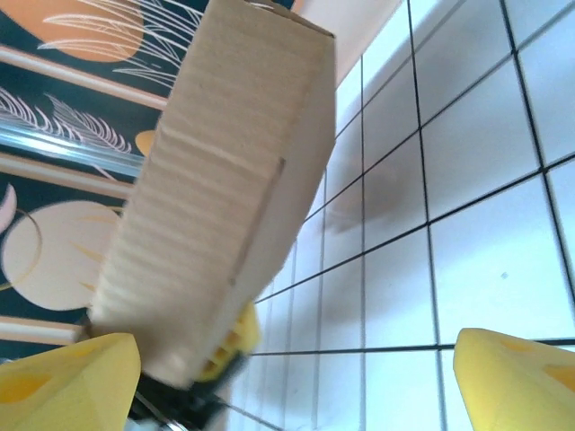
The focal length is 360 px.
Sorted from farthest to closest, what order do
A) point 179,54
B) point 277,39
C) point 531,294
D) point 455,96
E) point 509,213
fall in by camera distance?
point 179,54
point 455,96
point 509,213
point 531,294
point 277,39

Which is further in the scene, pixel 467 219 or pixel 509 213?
pixel 467 219

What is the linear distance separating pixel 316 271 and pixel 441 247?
0.752 feet

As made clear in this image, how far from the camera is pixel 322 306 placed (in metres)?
0.450

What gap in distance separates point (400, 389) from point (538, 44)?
27.5 centimetres

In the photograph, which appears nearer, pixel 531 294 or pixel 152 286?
pixel 152 286

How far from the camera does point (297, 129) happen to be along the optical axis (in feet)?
0.478

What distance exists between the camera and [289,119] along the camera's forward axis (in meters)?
0.142

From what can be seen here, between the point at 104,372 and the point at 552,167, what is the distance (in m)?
0.249

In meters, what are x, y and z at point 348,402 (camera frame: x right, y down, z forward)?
(0.061, 0.183, 0.352)

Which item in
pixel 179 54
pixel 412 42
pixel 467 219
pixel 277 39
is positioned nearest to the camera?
pixel 277 39

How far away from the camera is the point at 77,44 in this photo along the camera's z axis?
584 millimetres

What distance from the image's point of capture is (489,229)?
24.3cm

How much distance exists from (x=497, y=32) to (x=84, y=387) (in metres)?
0.342

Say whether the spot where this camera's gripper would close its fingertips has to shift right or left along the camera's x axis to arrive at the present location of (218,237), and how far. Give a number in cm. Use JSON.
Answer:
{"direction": "left", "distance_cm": 3.0}

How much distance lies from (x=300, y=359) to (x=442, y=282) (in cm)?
26.8

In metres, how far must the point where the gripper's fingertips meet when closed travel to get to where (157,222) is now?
0.083

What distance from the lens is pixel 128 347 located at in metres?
0.089

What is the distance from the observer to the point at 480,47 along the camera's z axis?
0.952 ft

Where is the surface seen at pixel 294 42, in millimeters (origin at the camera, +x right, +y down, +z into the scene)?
(3, -69, 138)

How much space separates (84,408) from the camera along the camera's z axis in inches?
2.79

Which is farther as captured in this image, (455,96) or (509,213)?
(455,96)

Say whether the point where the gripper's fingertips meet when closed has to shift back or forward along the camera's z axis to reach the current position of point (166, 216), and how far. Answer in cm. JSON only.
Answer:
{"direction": "forward", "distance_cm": 5.2}

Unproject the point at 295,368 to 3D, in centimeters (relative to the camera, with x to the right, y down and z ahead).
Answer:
(1.1, 20.5, 48.6)

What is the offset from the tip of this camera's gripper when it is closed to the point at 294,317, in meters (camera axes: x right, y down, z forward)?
(0.008, 0.112, 0.436)

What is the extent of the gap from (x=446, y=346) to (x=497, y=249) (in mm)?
79

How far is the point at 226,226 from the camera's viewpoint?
145mm
